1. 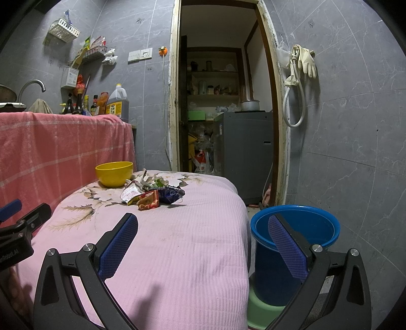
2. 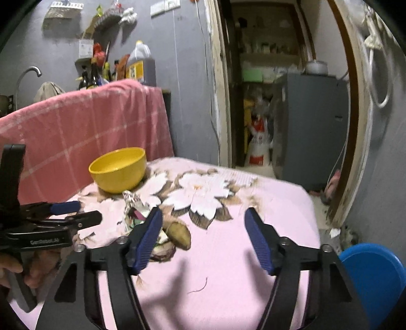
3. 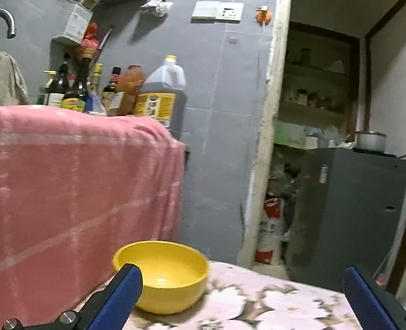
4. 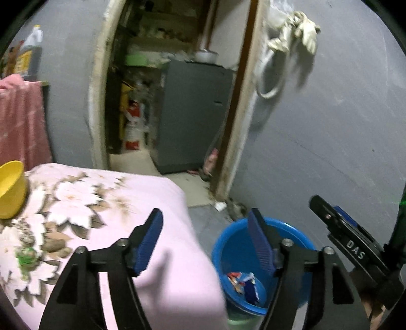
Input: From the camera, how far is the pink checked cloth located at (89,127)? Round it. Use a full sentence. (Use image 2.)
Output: The estimated depth of the pink checked cloth located at (89,127) from the camera is 30 cm.
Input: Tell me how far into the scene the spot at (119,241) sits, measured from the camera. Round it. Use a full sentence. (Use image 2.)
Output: From where the picture was taken, the spot at (119,241) is about 7 cm away.
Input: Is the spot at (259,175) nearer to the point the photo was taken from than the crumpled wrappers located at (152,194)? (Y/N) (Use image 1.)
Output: N
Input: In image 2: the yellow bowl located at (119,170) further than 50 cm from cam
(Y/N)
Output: N
